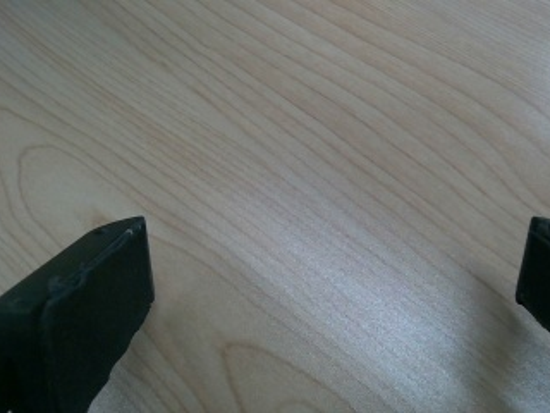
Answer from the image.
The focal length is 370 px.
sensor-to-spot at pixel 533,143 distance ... 12 cm.
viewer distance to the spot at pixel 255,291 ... 11 cm.
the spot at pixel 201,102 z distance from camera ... 14 cm.
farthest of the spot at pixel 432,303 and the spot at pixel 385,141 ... The spot at pixel 385,141.
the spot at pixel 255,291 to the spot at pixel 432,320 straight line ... 5 cm.
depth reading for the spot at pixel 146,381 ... 10 cm.
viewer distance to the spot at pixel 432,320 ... 10 cm.
